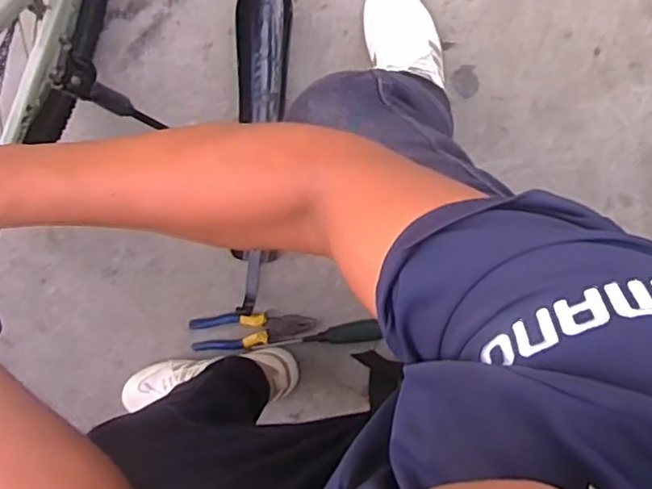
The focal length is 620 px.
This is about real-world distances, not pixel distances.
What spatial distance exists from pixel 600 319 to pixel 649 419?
0.04 meters

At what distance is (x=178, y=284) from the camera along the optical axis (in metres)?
0.97

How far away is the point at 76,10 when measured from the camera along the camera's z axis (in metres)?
0.88

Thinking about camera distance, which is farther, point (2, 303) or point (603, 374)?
point (2, 303)

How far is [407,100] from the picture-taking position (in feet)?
1.60

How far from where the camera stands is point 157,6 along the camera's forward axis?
36.92 inches

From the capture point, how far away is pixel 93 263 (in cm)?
97.8

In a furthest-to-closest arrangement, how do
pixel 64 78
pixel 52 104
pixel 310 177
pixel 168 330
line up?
pixel 168 330 > pixel 52 104 > pixel 64 78 > pixel 310 177

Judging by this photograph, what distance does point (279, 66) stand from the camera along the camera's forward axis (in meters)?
0.91

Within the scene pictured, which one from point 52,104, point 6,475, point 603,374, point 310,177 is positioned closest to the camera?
point 603,374

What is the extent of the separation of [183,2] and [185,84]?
0.397ft

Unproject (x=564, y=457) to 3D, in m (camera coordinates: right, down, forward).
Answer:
(0.067, 0.060, 0.172)

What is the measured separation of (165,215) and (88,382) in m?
0.72

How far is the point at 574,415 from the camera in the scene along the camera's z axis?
0.563 feet

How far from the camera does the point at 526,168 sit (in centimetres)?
91.6

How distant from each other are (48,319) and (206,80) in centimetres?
46.1

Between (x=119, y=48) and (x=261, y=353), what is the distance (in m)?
0.52

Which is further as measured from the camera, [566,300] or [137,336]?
[137,336]

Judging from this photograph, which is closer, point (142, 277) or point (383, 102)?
point (383, 102)

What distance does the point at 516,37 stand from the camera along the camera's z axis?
0.91 meters

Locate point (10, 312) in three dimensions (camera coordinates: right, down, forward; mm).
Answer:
(-511, 111, 998)

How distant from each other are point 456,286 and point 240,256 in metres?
0.72

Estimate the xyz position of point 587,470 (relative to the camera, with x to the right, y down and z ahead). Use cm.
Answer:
(7.1, 6.1, 16.6)
